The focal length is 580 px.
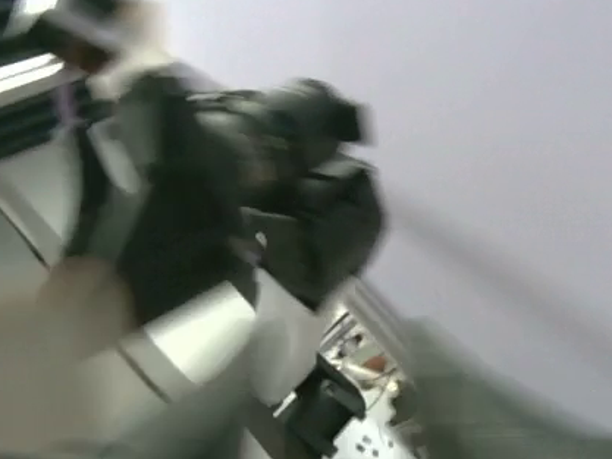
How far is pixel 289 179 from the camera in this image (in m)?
0.333

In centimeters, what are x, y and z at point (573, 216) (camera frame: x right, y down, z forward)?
(28.3, -1.4, 59.4)

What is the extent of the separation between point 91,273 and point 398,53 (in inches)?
18.74

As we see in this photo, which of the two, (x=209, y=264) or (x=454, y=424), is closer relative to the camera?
(x=454, y=424)

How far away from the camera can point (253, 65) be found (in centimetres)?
77.2

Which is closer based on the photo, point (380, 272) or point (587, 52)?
point (587, 52)

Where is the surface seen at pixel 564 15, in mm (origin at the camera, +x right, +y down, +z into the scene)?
(232, -192, 511)

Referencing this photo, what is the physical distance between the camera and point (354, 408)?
0.534 m

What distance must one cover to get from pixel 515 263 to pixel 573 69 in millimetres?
237

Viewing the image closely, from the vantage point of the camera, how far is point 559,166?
57.8cm

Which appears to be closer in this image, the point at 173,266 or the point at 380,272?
the point at 173,266

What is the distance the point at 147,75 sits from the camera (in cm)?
26.0

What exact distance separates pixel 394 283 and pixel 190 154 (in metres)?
0.590

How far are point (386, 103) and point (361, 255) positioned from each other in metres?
0.339

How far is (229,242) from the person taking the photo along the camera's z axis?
0.279 metres

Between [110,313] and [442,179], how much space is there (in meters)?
0.502

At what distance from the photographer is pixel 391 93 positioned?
66.6cm

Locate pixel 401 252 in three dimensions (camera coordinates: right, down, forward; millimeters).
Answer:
(130, 32, 780)

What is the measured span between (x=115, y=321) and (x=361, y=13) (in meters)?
0.500

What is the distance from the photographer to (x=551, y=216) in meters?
0.611

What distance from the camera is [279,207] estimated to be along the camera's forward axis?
13.73 inches

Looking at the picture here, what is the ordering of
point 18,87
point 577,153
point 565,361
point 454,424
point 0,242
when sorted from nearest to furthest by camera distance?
1. point 454,424
2. point 577,153
3. point 565,361
4. point 18,87
5. point 0,242

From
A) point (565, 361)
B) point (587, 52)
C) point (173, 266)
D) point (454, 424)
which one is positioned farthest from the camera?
point (565, 361)
